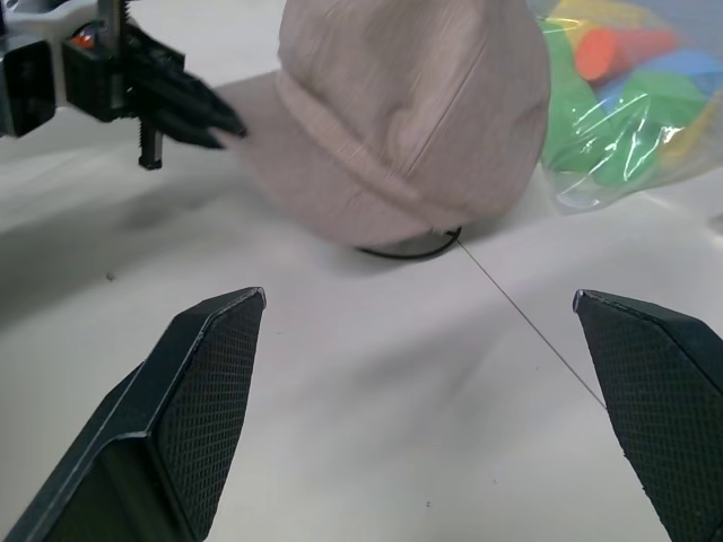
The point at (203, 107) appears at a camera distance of 26.2 centimeters.
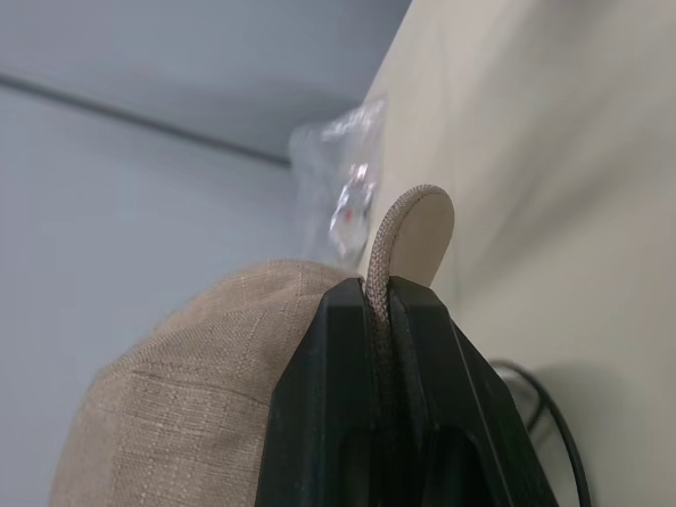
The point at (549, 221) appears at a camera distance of 25.0 centimeters.
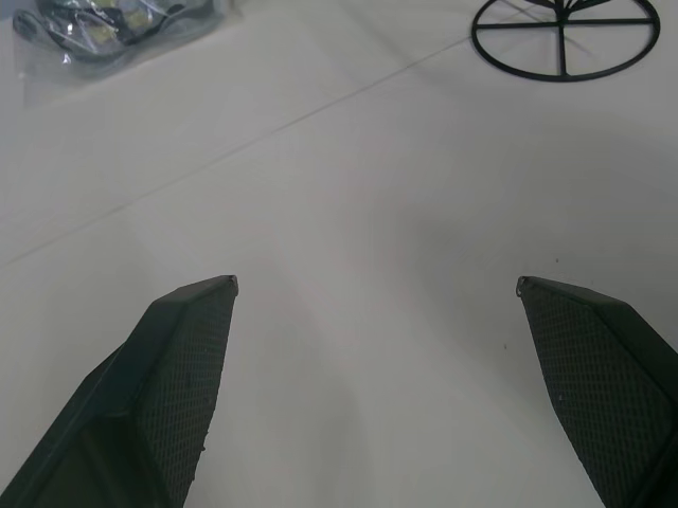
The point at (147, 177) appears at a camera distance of 33.1 centimeters.
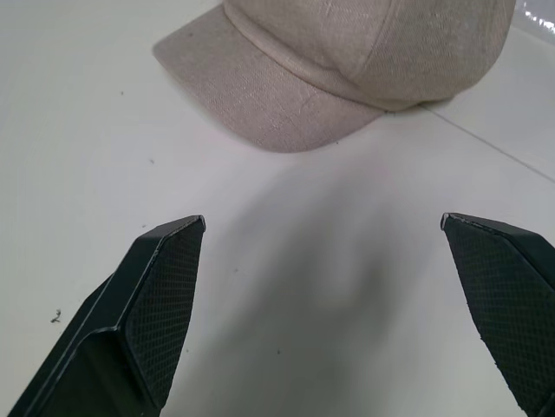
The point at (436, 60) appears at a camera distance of 17.2 centimeters.
